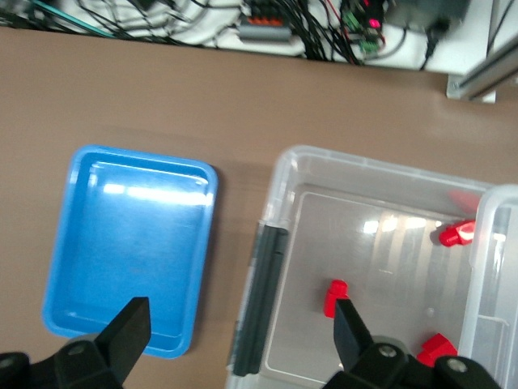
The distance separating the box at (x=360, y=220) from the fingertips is 15.8 inches.
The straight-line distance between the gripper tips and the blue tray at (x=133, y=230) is 17.5 inches.
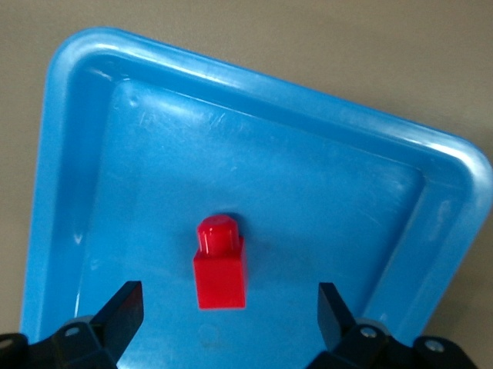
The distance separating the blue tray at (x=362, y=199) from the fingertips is 4.2 inches.
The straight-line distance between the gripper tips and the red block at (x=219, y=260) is 1.0 inches.
